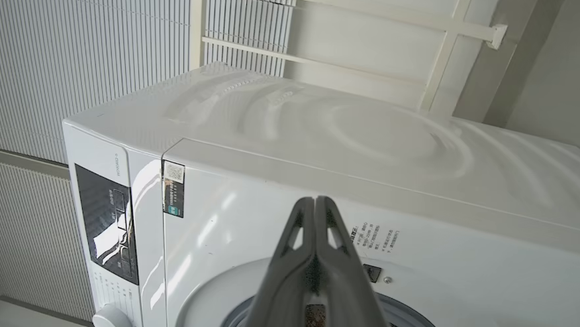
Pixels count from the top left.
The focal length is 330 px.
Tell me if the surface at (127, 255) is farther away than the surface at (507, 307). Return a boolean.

true

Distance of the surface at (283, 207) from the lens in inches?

roughly 12.8 inches

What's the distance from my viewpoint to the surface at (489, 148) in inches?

roughly 19.9 inches

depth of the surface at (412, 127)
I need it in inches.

roughly 20.9 inches

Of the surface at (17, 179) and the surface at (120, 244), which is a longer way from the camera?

the surface at (17, 179)

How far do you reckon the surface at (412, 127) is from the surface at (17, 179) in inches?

roughly 74.9 inches

